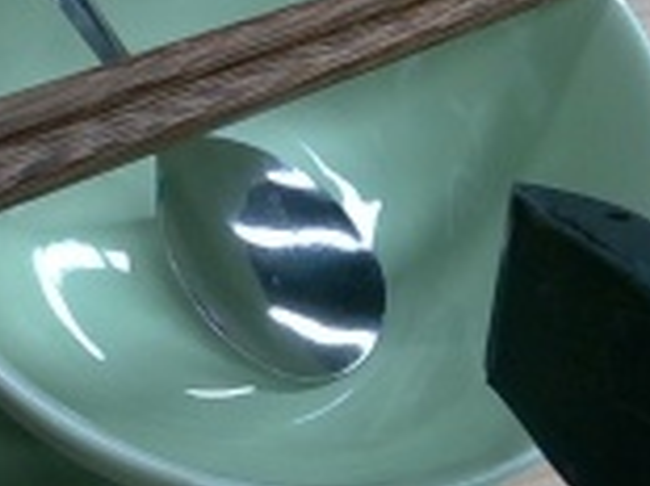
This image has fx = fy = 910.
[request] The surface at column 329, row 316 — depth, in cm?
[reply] 16.3 centimeters
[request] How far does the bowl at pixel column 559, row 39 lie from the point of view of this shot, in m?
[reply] 0.163 meters
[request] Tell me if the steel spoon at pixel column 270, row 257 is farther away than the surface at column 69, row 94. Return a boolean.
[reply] True
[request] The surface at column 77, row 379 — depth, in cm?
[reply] 15.3 centimeters
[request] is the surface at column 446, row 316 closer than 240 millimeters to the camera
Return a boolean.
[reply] True
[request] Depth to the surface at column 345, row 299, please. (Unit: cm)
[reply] 16.5 centimeters
